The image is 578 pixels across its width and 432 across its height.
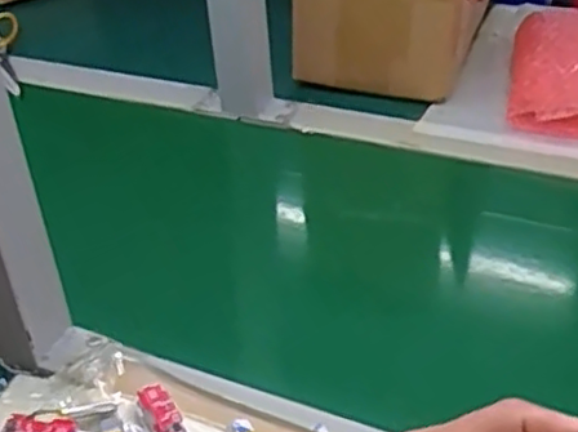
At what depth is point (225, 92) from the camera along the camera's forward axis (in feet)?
2.638

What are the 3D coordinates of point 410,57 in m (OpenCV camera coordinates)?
(0.112, -0.146, 0.766)

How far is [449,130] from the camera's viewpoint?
75.3 cm

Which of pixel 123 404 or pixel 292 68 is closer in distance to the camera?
pixel 123 404

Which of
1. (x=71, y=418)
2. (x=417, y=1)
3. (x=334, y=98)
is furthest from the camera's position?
(x=334, y=98)

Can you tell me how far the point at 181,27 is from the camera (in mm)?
1049

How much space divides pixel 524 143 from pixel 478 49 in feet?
0.646

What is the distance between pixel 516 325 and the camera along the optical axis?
0.914 m

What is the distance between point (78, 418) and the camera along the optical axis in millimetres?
487

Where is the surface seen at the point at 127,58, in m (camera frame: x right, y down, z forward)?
(-0.208, -0.202, 1.047)

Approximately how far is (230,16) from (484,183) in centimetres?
29.1

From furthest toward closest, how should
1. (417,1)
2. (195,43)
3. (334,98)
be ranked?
(195,43) > (334,98) > (417,1)

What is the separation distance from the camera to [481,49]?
2.913 feet

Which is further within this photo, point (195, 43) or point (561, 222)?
point (195, 43)

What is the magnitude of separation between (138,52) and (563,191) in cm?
56.6

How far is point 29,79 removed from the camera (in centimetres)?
89.9

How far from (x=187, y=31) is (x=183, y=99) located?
0.224 metres

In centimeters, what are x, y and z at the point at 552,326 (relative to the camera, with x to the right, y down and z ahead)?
(27.6, 11.6, 88.8)

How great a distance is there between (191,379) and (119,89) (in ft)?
1.492

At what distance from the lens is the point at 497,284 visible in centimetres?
91.2

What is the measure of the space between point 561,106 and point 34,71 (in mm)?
554

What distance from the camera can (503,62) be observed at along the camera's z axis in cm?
86.7

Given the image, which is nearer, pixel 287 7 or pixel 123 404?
pixel 123 404
